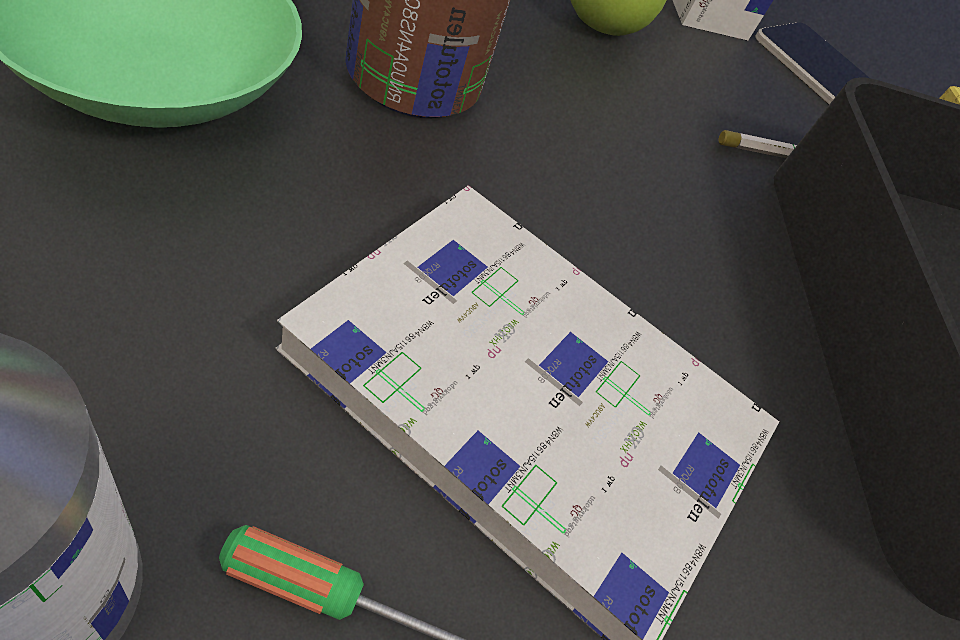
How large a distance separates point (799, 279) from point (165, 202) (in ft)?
1.201

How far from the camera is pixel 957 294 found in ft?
1.521

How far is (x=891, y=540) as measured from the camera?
328mm

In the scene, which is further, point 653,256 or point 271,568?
point 653,256

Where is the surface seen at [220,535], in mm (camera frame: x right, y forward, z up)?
(-96, 258, -80)

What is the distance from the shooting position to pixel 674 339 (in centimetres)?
37.7

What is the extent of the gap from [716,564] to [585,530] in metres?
0.074

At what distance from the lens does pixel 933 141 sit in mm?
481

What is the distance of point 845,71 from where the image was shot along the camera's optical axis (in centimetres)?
60.2

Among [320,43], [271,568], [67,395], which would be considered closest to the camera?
[67,395]

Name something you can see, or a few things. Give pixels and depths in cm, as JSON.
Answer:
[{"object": "book", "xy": [536, 409], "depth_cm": 30.0}]

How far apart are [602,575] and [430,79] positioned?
281 mm

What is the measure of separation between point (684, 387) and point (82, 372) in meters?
0.261

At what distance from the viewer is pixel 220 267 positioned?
0.327 metres

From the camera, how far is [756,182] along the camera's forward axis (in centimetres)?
48.4

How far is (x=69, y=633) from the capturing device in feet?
0.624

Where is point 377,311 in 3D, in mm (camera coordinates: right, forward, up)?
(-45, 308, 4)

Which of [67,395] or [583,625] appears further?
[583,625]
